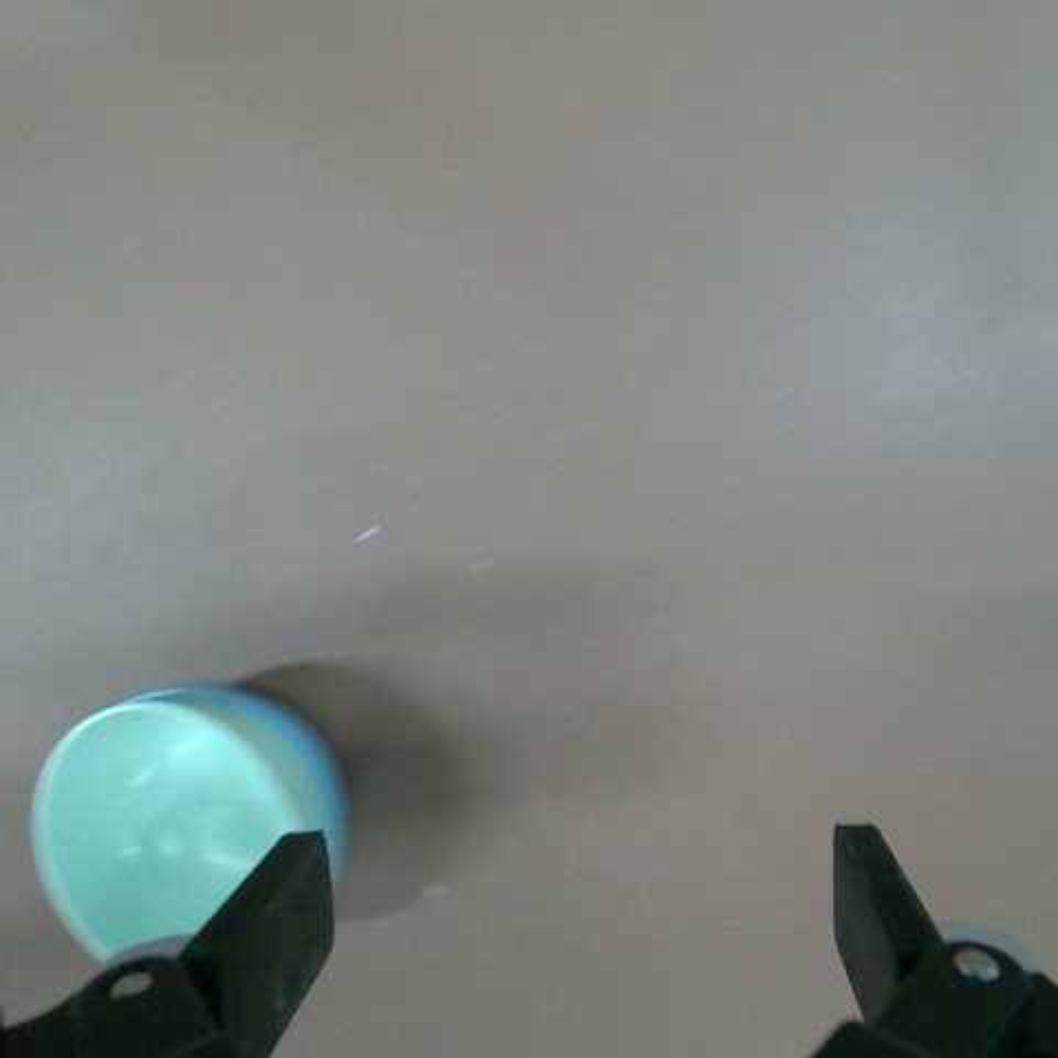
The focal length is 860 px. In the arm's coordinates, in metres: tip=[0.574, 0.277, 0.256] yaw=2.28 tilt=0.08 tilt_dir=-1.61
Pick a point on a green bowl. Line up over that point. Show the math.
Green bowl: pixel (153, 827)
Where the gripper would land: (643, 622)
Error right in the image ≈ -0.231 m
Error up in the image ≈ -0.093 m
Image right, in the arm's axes = (cos(yaw), sin(yaw)) = (cos(2.28), sin(2.28)) = (-0.651, 0.759)
Image up, in the arm's axes = (-sin(yaw), cos(yaw)) = (-0.759, -0.651)
Move = error right × image right + error up × image up = -0.231 × (-0.651, 0.759) + (-0.093) × (-0.759, -0.651) = (0.221, -0.115) m
New position = tip + move = (0.574, 0.277) + (0.221, -0.115) = (0.795, 0.162) m
Distance to move = √(0.221² + (-0.115)²) = 0.249 m
Lined up before moving (within 0.02 m)? 0.249 ≥ 0.02, so no
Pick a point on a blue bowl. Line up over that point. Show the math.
Blue bowl: pixel (329, 768)
Where the gripper would land: (643, 622)
Error right in the image ≈ -0.151 m
Error up in the image ≈ -0.069 m
Image right, in the arm's axes = (cos(yaw), sin(yaw)) = (cos(2.28), sin(2.28)) = (-0.651, 0.759)
Image up, in the arm's axes = (-sin(yaw), cos(yaw)) = (-0.759, -0.651)
Move = error right × image right + error up × image up = -0.151 × (-0.651, 0.759) + (-0.069) × (-0.759, -0.651) = (0.151, -0.070) m
New position = tip + move = (0.574, 0.277) + (0.151, -0.070) = (0.725, 0.207) m
Distance to move = √(0.151² + (-0.070)²) = 0.166 m
Lined up before moving (within 0.02 m)? 0.166 ≥ 0.02, so no
